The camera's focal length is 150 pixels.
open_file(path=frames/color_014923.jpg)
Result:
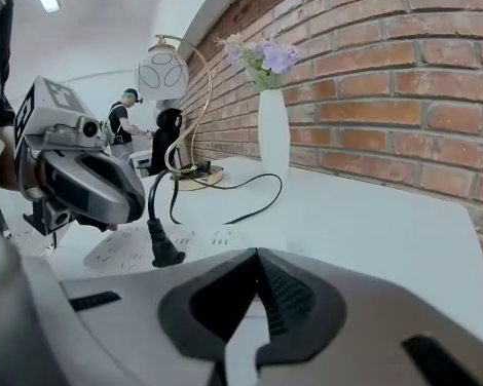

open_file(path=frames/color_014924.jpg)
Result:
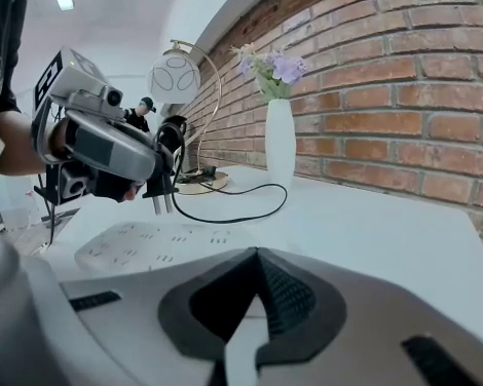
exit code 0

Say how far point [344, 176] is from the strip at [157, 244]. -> 0.41 m
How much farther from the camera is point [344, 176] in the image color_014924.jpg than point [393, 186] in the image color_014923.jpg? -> 0.10 m
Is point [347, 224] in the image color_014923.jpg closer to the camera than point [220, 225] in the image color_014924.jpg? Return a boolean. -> true
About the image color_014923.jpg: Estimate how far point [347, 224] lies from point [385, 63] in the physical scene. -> 0.32 m
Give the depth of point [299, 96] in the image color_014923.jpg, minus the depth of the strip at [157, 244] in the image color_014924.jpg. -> 0.16 m
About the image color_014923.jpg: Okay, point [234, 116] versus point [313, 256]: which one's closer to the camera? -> point [313, 256]
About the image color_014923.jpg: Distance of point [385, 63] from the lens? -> 0.16 m
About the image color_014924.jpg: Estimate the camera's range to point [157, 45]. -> 1.92 m
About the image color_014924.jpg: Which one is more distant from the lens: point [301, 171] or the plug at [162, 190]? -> point [301, 171]
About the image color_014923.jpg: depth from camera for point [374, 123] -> 0.23 m
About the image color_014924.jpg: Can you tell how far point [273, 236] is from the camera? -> 0.21 m
